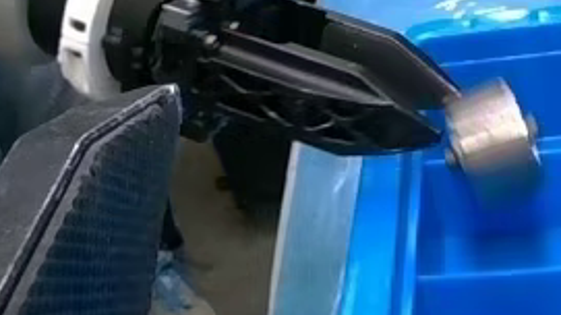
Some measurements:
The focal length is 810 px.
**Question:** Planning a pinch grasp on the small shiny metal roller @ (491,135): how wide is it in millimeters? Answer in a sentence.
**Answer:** The small shiny metal roller @ (491,135) is approximately 27 mm in width.

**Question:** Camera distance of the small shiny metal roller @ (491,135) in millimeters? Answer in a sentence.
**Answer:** The distance from the camera to the small shiny metal roller @ (491,135) is 235 mm.

